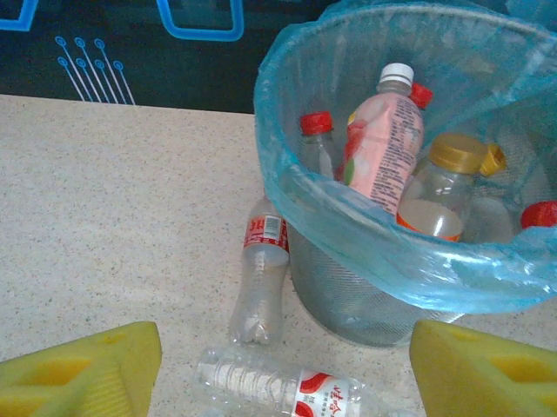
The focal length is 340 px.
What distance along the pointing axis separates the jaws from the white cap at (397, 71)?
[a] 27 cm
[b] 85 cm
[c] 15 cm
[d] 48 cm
[a]
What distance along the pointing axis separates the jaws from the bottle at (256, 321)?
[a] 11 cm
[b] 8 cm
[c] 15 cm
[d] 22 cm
[d]
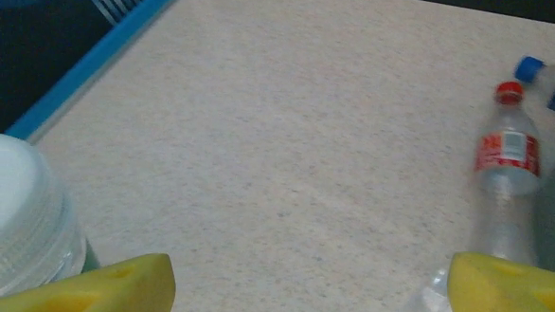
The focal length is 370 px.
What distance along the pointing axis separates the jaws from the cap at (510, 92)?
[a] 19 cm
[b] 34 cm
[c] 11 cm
[b]
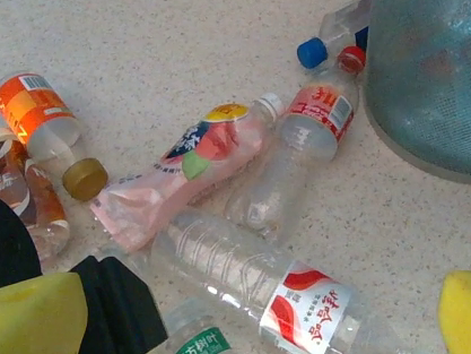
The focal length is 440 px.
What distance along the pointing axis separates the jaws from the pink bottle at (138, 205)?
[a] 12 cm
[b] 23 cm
[b]
